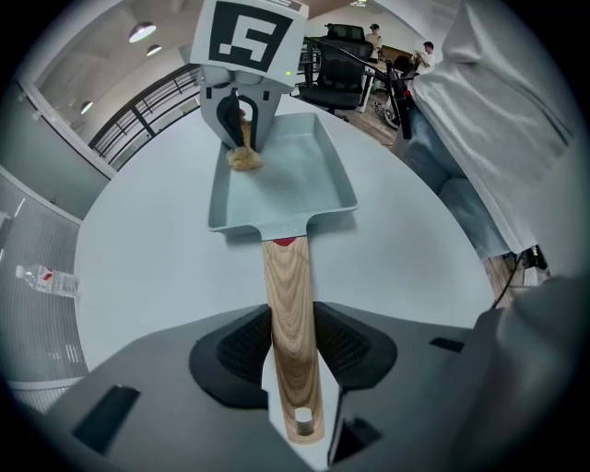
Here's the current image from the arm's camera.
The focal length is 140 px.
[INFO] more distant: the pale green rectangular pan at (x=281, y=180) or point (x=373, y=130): point (x=373, y=130)
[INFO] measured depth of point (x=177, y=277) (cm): 14.0
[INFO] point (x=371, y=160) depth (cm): 19.1
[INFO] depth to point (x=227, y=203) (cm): 17.0
